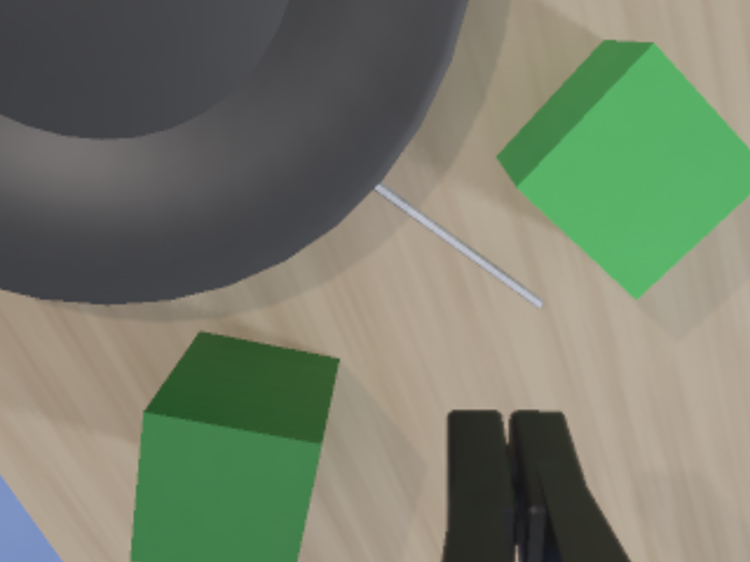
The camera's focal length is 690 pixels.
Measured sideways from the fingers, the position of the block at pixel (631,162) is 3.2 cm right.
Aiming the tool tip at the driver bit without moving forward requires 0.5 cm left and 0.4 cm up.
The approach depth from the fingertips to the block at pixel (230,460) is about 5.1 cm.
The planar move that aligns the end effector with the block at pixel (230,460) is 6.2 cm left and 3.7 cm down.
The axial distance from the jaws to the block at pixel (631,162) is 6.2 cm.
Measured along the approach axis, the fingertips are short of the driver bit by 9.8 cm.
